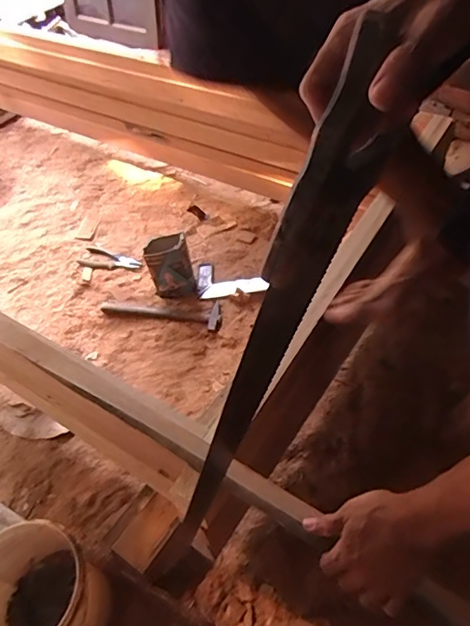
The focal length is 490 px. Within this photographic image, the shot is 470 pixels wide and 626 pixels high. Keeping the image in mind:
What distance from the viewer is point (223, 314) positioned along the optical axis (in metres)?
1.207

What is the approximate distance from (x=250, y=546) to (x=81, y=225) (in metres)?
1.024

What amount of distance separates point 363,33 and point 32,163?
5.471 feet

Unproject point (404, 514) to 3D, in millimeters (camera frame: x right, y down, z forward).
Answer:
(151, 180, 441)

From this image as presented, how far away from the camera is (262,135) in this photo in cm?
132.6

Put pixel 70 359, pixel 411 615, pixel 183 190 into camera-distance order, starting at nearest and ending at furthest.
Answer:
pixel 70 359 < pixel 411 615 < pixel 183 190

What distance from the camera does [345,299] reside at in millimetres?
691

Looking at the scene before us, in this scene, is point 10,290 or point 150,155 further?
point 150,155

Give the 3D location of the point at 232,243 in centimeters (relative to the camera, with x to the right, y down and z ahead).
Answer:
(-0.7, -19.2, 136.9)

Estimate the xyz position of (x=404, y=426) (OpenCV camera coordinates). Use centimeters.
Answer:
(32.7, 22.0, 95.3)

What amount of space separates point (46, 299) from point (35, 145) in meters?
0.774

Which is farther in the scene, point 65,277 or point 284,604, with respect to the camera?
point 65,277

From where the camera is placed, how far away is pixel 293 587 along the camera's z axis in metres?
0.825

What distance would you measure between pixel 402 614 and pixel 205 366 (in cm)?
60.3

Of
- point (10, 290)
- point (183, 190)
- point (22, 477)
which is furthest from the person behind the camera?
point (183, 190)

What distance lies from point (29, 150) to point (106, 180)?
363 millimetres

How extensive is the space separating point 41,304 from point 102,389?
711mm

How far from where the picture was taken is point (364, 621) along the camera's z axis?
793 millimetres

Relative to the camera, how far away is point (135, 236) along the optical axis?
56.57 inches

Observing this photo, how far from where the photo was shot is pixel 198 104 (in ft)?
4.429

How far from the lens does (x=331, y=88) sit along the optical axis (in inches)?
12.06

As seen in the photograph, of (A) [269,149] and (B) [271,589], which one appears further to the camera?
(A) [269,149]

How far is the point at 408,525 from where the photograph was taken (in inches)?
17.07
